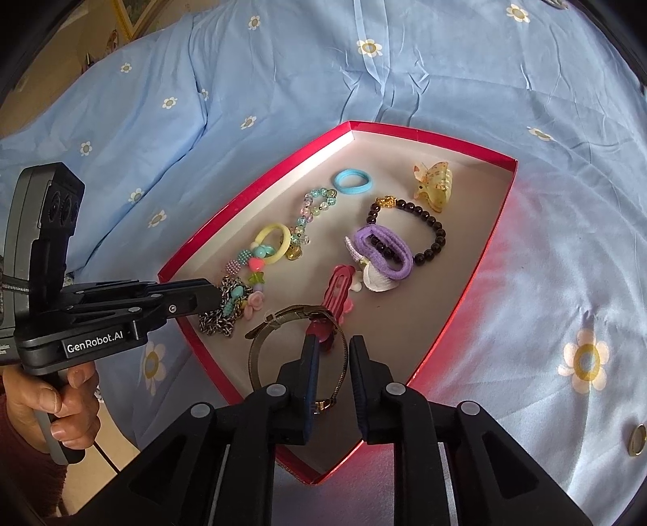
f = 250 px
The point at 510,430 and the point at 302,257 differ in depth, and the closer of them is the point at 510,430.
The z-distance from the camera to the point at 167,378 is 157 mm.
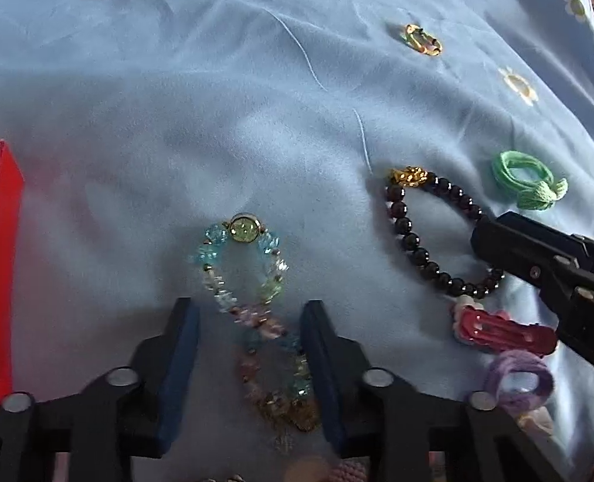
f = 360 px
The point at 479,27 and the point at 229,14 differ in depth, and the closer of them is the point at 229,14.
The z-distance from the camera to the point at 509,433 is 62 mm.
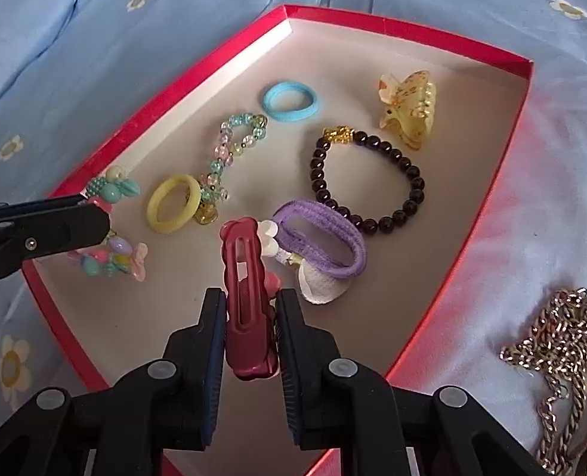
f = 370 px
The point at 538,331 and the point at 138,222 differ in depth, and the closer of them is the point at 538,331.
The z-distance from the camera to the point at 191,334 is 97 mm.
